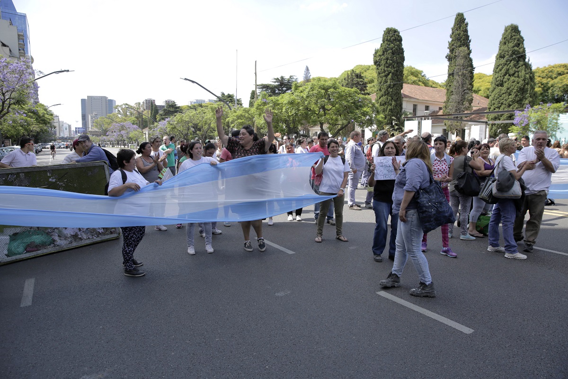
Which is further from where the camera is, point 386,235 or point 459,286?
point 386,235

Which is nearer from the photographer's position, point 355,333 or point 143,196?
point 355,333

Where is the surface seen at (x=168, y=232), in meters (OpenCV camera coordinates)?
(-2.42, 0.91, 7.54)

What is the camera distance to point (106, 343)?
10.8 feet

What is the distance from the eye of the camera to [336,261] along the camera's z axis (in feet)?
18.1

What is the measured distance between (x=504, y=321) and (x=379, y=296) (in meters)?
1.25

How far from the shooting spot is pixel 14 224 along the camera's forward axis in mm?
3822

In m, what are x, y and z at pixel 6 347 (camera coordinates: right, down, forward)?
(-2.50, 1.42, 3.25)

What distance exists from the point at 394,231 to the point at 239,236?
3076mm

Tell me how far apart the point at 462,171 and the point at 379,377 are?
4867mm

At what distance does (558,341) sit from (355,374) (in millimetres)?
1950

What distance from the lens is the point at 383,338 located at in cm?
330

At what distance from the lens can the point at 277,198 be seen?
222 inches

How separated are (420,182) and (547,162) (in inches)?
124

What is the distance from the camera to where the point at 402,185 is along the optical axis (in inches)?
172

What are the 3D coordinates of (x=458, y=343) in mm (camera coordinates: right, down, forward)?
(1568, 1377, 3230)

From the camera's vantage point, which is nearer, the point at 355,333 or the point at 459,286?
the point at 355,333

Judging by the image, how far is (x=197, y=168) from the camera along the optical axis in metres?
5.14

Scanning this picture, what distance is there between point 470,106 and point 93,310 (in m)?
46.2

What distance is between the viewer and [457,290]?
4.40m

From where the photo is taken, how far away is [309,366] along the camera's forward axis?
291cm

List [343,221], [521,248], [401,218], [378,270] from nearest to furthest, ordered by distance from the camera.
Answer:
[401,218], [378,270], [521,248], [343,221]

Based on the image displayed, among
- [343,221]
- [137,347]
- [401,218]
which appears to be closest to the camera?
[137,347]
